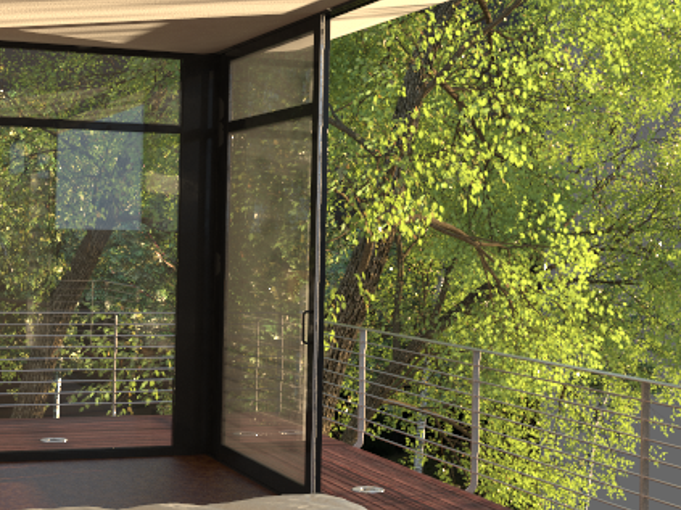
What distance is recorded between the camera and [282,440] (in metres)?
7.54

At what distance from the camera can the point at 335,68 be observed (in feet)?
62.3

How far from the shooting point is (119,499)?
24.1 feet

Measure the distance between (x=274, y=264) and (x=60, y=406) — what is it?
1.78 metres

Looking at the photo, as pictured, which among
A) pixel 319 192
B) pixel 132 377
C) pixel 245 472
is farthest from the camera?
pixel 132 377

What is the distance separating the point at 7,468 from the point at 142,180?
74.1 inches

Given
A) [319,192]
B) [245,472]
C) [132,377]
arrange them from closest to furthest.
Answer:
[319,192], [245,472], [132,377]

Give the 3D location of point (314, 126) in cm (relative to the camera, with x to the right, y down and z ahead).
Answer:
(-13, -65, 713)

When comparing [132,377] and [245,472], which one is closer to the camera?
[245,472]

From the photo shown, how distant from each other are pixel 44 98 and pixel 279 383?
234 centimetres

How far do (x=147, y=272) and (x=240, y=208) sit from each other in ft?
2.70

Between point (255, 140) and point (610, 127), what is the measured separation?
45.5 feet

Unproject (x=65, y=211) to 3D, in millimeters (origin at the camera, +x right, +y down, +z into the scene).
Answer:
(-1653, -263, 8532)

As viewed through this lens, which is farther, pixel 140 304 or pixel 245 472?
pixel 140 304

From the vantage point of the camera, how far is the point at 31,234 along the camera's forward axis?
8.47m

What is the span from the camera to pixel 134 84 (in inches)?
341

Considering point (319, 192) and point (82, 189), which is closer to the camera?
point (319, 192)

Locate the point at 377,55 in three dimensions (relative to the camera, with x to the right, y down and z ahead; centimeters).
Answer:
(48, -258, 1830)

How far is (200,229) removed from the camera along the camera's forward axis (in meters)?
8.83

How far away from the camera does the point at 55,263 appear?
27.9 feet

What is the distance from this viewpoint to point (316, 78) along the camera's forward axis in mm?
7123

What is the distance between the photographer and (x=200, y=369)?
8.85 meters

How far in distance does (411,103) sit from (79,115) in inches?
220
